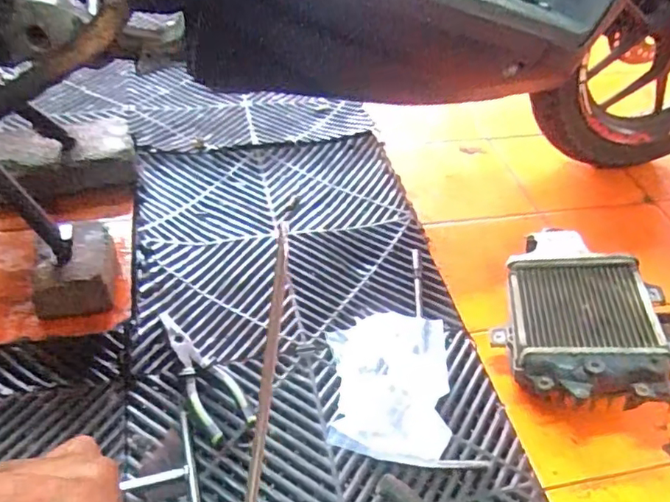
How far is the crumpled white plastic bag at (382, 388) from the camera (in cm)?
61.9
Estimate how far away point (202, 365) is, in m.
0.600
